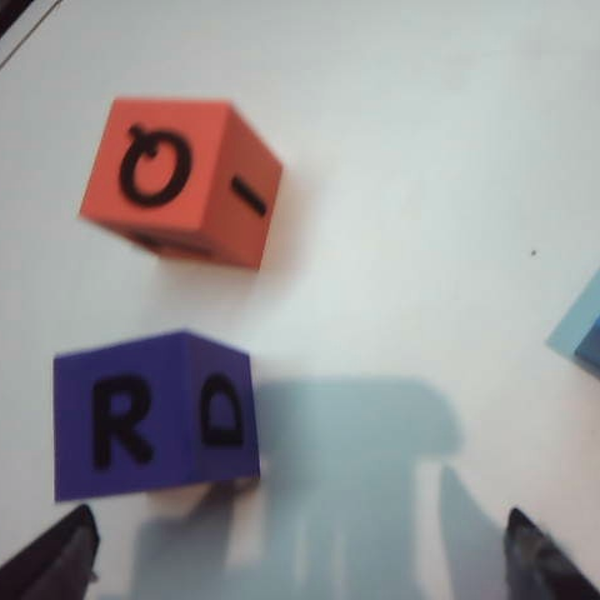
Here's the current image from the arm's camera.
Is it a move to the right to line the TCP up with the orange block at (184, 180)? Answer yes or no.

No.

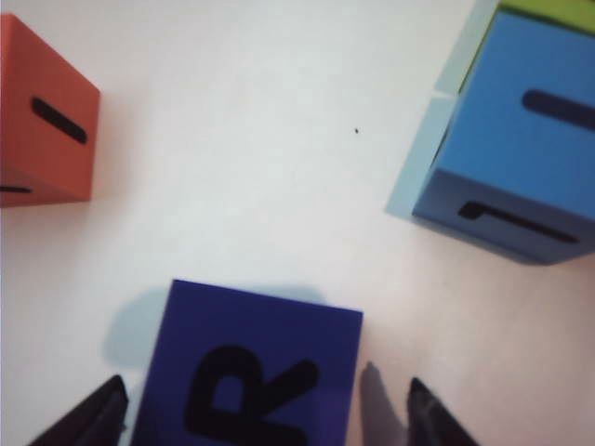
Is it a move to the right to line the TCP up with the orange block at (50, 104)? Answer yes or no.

No.

